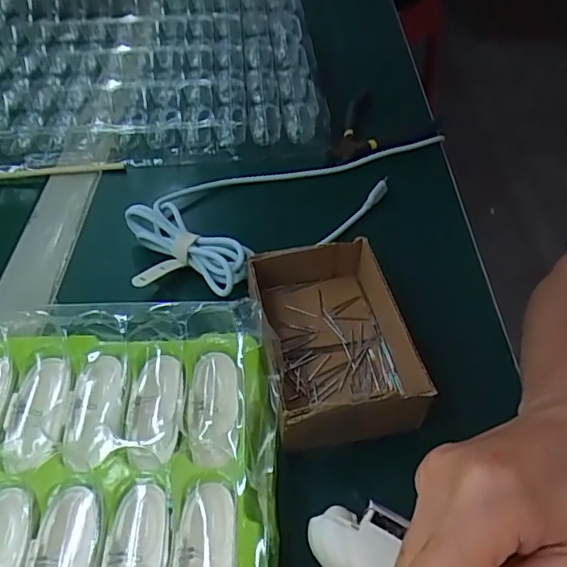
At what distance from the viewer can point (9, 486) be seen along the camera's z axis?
25.9cm

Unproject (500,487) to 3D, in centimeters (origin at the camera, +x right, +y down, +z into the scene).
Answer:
(6.3, 6.0, 16.0)

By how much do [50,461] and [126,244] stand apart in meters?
0.181

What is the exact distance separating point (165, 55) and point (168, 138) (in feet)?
0.511

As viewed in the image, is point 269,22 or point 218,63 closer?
point 218,63

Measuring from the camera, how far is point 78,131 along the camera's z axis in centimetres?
45.5

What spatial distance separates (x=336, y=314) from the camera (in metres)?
0.357

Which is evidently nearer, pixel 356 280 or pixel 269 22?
pixel 356 280

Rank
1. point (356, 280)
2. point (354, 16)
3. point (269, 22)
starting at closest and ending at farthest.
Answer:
point (356, 280) → point (269, 22) → point (354, 16)

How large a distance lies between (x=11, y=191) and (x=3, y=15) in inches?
11.39

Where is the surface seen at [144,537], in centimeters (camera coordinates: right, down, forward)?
(-6.5, 11.9, 25.6)

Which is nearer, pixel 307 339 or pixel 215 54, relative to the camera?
pixel 307 339

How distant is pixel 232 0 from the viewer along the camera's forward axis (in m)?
0.681

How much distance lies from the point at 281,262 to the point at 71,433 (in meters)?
0.159

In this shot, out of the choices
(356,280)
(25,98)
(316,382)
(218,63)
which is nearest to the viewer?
(316,382)

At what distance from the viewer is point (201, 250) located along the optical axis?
14.58 inches

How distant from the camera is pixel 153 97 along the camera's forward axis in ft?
1.711

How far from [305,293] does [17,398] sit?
7.15 inches

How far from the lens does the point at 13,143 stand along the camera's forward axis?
460mm

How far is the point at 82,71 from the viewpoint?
57.1 cm

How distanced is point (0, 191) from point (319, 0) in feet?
1.564

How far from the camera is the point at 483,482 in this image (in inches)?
6.38

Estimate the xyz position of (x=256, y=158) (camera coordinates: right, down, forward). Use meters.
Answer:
(-0.023, -0.108, 0.473)
